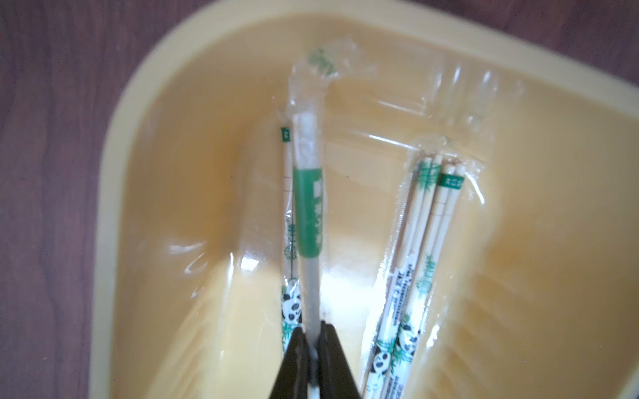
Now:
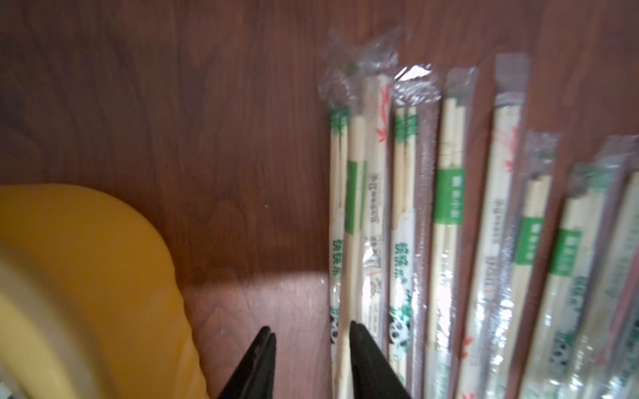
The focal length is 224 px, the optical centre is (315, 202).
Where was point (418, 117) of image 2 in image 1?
moved
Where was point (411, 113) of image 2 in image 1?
moved
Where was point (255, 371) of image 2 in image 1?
on the gripper
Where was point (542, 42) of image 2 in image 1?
out of view
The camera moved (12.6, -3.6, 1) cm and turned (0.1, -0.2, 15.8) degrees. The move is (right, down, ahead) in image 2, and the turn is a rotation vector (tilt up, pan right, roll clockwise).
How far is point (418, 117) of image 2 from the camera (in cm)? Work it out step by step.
Match in image 1: it moved, so can't triangulate
Depth by eye: about 11.1 cm
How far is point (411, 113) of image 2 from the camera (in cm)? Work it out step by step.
Match in image 1: it moved, so can't triangulate
Depth by eye: about 11.0 cm
